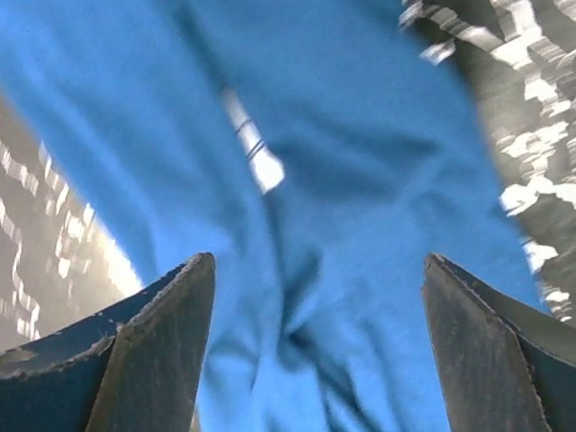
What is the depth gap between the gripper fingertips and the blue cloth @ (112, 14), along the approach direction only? 13.0 centimetres along the approach axis.
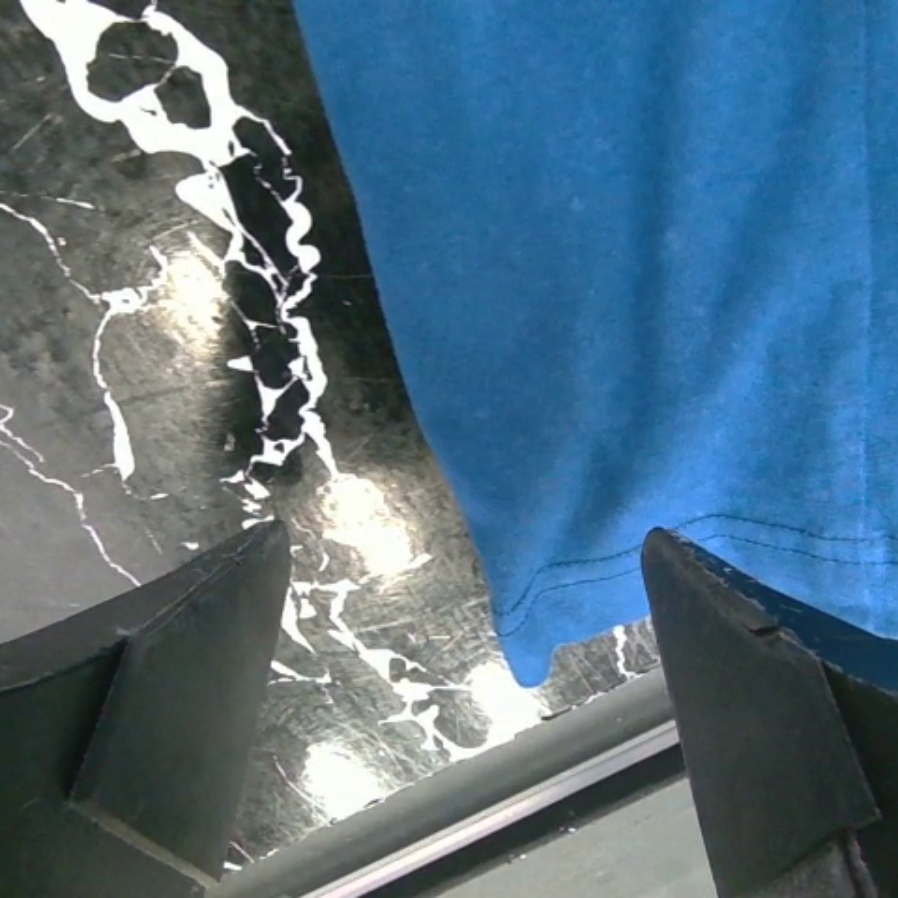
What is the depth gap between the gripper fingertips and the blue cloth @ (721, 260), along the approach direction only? 3.4 centimetres along the approach axis.
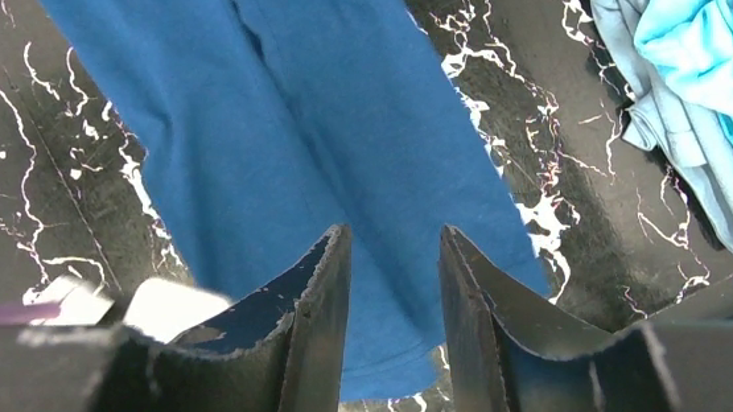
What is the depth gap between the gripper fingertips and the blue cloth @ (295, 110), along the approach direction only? 15.5 centimetres along the approach axis.
